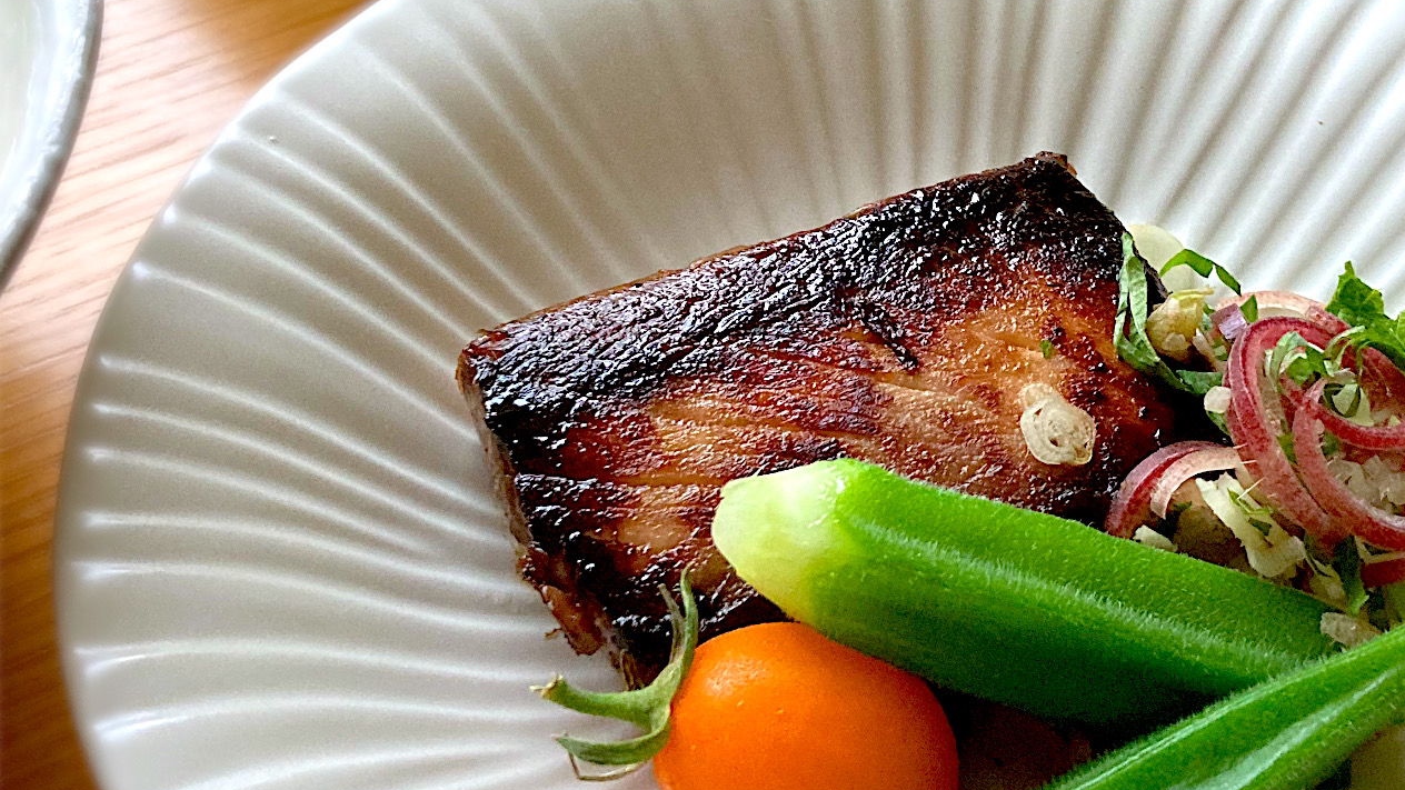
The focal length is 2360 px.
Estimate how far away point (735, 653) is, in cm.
24.9
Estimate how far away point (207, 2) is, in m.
0.331
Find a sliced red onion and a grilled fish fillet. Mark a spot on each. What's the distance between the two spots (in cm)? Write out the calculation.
Sliced red onion: pixel (1271, 423), depth ≈ 26.0 cm
Grilled fish fillet: pixel (807, 387), depth ≈ 26.8 cm
Gap across the image ≈ 5.2 cm
Depth gap = 26.8 − 26.0 = 0.8 cm
Distance = √(gap across the image² + depth gap²) = √(5.2² + 0.8²) = 5.3 cm
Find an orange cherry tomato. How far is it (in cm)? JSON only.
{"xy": [807, 762], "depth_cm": 24.3}
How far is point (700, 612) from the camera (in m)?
0.255
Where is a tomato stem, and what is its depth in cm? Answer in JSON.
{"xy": [630, 701], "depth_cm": 24.4}
